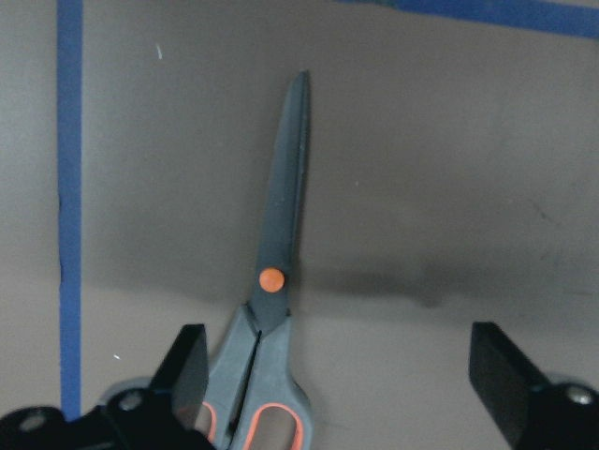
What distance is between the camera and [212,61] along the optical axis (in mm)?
161

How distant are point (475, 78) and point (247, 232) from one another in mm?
103

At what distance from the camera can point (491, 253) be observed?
0.168m

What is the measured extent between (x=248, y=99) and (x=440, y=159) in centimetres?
7.6

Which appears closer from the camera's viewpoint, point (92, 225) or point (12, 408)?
point (92, 225)

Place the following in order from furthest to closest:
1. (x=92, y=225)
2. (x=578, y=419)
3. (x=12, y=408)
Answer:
(x=12, y=408)
(x=92, y=225)
(x=578, y=419)

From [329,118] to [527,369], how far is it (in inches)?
4.12

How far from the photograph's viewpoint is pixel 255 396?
0.182 metres

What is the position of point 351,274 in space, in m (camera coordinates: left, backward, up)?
(-0.019, -0.175, -0.020)

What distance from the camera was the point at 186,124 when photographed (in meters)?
0.167

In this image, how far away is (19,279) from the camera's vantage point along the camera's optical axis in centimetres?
18.7

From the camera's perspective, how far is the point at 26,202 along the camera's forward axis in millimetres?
180

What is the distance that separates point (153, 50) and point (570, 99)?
15.4 cm

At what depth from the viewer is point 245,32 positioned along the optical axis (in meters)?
0.159

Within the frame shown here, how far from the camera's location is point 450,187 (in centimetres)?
16.5

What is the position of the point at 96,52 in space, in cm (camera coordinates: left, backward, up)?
(7.9, -16.4, 6.5)

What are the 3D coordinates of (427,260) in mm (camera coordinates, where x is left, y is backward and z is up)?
(-49, -171, -14)

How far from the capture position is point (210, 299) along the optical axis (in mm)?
181

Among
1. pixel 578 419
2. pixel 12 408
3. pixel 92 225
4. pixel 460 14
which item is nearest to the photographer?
pixel 578 419

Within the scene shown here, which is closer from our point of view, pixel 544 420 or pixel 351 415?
pixel 544 420

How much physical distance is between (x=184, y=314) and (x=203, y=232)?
0.122ft

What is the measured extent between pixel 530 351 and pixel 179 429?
0.144 meters

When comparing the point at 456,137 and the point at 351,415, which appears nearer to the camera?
the point at 456,137
